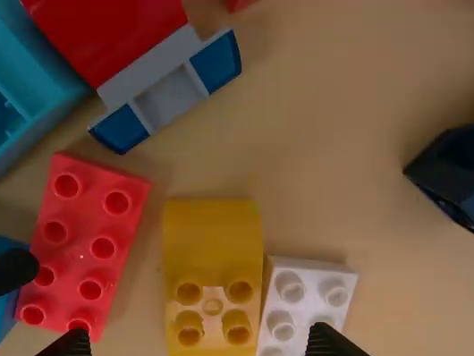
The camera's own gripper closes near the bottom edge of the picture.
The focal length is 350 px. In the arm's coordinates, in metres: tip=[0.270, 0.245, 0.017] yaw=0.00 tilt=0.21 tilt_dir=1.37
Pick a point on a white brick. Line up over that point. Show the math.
White brick: pixel (293, 331)
Where the gripper would land: (196, 305)
Offset right in the picture ≈ 0.037 m
Offset up in the picture ≈ -0.016 m
Picture right, in the arm's axes = (cos(yaw), sin(yaw)) = (cos(0.00), sin(0.00)) = (1.000, 0.000)
Picture up, in the arm's axes = (-sin(yaw), cos(yaw)) = (0.000, 1.000)
Move = offset right × picture right + offset up × picture up = 0.037 × (1.000, 0.000) + (-0.016) × (0.000, 1.000) = (0.037, -0.016) m
Target = tip + move = (0.270, 0.245) + (0.037, -0.016) = (0.307, 0.229) m
Distance to move = √(0.037² + (-0.016)²) = 0.040 m
Already lined up (within 0.02 m)? 0.040 ≥ 0.02, so no
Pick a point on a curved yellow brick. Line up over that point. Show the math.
Curved yellow brick: pixel (213, 277)
Where the gripper would land: (196, 305)
Offset right in the picture ≈ 0.006 m
Offset up in the picture ≈ 0.010 m
Picture right, in the arm's axes = (cos(yaw), sin(yaw)) = (cos(0.00), sin(0.00)) = (1.000, 0.000)
Picture up, in the arm's axes = (-sin(yaw), cos(yaw)) = (0.000, 1.000)
Move = offset right × picture right + offset up × picture up = 0.006 × (1.000, 0.000) + 0.010 × (0.000, 1.000) = (0.006, 0.010) m
Target = tip + move = (0.270, 0.245) + (0.006, 0.010) = (0.276, 0.255) m
Distance to move = √(0.006² + 0.010²) = 0.012 m
Already lined up (within 0.02 m)? 0.012 < 0.02, so yes
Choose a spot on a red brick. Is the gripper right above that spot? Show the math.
Red brick: pixel (83, 241)
Where the gripper would land: (196, 305)
Offset right in the picture ≈ -0.037 m
Offset up in the picture ≈ 0.021 m
Picture right, in the arm's axes = (cos(yaw), sin(yaw)) = (cos(0.00), sin(0.00)) = (1.000, 0.000)
Picture up, in the arm's axes = (-sin(yaw), cos(yaw)) = (0.000, 1.000)
Move = offset right × picture right + offset up × picture up = -0.037 × (1.000, 0.000) + 0.021 × (0.000, 1.000) = (-0.037, 0.021) m
Target = tip + move = (0.270, 0.245) + (-0.037, 0.021) = (0.233, 0.266) m
Distance to move = √((-0.037)² + 0.021²) = 0.043 m
Lined up (within 0.02 m)? 0.043 ≥ 0.02, so no
